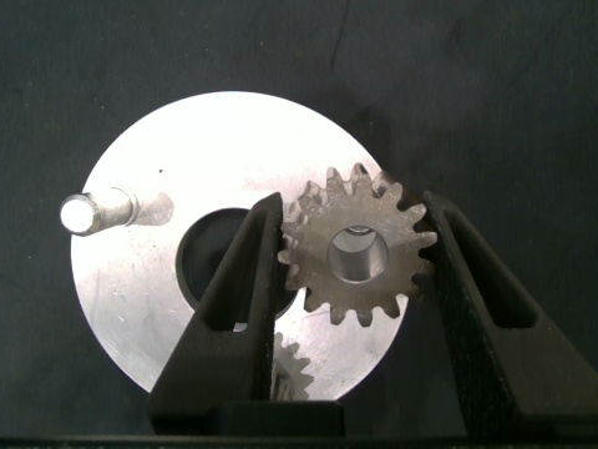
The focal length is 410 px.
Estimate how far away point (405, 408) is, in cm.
17.9
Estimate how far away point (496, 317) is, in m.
0.09
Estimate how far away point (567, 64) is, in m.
0.15
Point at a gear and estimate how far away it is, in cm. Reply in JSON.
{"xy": [355, 280], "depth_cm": 10.4}
